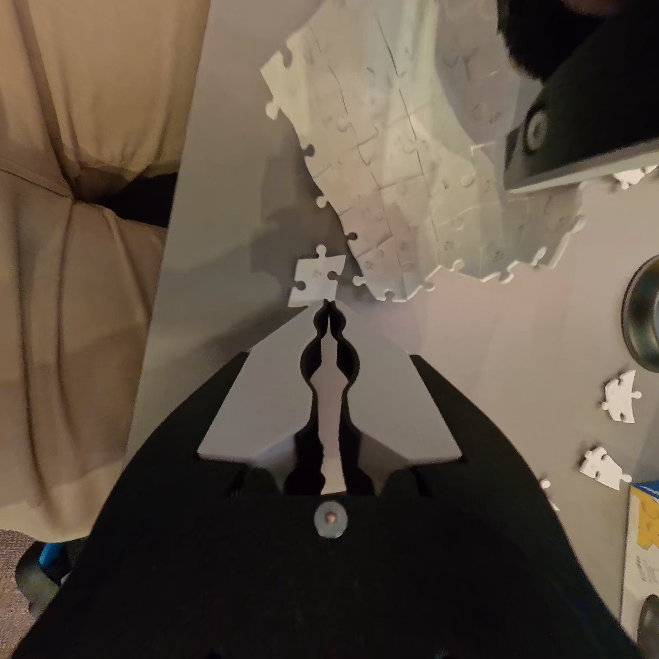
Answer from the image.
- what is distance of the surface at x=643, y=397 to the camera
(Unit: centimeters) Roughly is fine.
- 21 cm
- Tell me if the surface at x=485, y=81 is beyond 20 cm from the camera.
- no
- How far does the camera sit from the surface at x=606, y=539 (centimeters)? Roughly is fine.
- 21 cm
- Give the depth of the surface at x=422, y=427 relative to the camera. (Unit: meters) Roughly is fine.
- 0.07 m
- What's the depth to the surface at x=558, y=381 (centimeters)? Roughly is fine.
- 20 cm
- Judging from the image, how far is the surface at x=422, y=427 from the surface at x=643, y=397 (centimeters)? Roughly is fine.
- 26 cm
